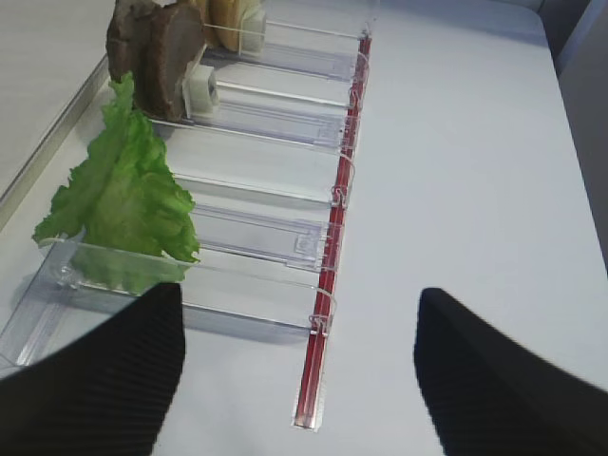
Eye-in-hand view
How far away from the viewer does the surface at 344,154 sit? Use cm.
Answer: Roughly 39.2 centimeters from the viewpoint.
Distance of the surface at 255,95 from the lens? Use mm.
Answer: Roughly 438 millimeters.
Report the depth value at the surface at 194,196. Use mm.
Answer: I'd estimate 362 millimeters.
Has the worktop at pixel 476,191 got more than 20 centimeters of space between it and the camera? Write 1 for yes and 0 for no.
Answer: 1
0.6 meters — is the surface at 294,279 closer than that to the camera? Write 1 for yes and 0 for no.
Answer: 1
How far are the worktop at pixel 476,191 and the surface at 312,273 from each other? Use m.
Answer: Roughly 0.158 meters in a straight line.
